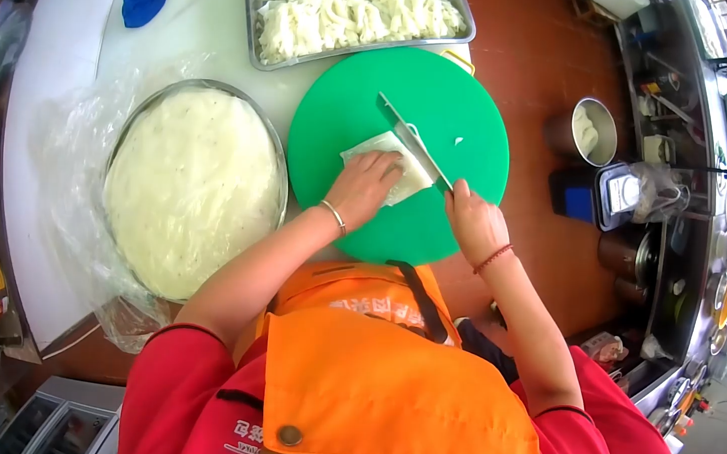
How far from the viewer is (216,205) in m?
0.48

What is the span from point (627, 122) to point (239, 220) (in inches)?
85.53

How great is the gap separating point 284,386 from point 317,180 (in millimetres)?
398

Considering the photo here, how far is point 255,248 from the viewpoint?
1.268ft

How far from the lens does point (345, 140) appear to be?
523 mm

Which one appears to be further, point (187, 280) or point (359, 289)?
point (187, 280)

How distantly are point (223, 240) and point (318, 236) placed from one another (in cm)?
18.7

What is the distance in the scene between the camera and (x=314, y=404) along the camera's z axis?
6.66 inches

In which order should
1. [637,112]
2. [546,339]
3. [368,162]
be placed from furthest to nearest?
[637,112], [368,162], [546,339]

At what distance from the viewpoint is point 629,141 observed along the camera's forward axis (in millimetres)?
1360

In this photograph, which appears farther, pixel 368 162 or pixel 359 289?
pixel 368 162

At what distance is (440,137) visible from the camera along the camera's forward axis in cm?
53.6

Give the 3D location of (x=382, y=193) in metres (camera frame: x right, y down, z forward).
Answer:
(0.028, -0.051, 0.465)

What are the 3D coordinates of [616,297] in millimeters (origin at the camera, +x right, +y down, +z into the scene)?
(1666, 444, 1487)

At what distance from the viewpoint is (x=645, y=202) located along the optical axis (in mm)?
1130

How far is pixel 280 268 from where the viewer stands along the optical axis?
1.268 ft

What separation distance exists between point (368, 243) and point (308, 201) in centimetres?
13.2

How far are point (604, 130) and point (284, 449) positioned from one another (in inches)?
69.90

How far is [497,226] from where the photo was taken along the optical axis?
411 mm

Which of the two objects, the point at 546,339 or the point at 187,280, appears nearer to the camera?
the point at 546,339

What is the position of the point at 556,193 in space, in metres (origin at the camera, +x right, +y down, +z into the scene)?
(1.010, -0.192, 1.386)

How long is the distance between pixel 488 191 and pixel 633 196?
119.0cm

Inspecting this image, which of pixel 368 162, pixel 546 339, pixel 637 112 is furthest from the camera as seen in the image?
pixel 637 112
